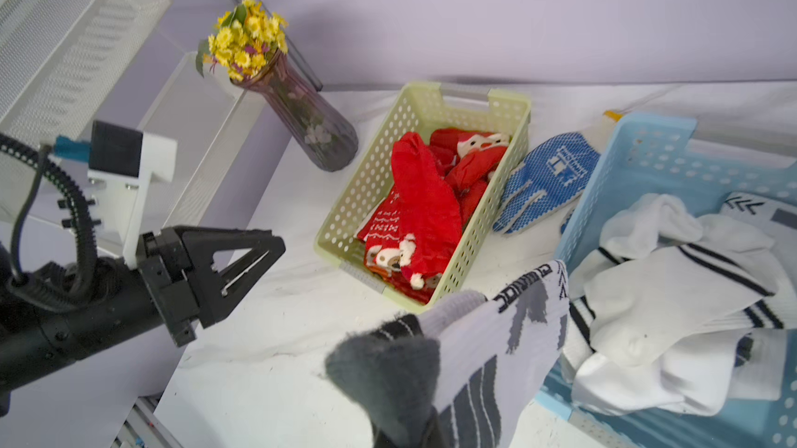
A ruler laid along the blue dotted glove near 546,181 would read about 0.160 meters.
The real-world width of the blue dotted glove near 546,181 is close to 0.079 meters.
Between the blue basket near 657,130 and the blue dotted glove near 546,181, the more distant from the lens is the blue dotted glove.
The real-world distance between the blue dotted glove near 546,181 and the blue basket near 657,130 is approximately 0.129 meters.
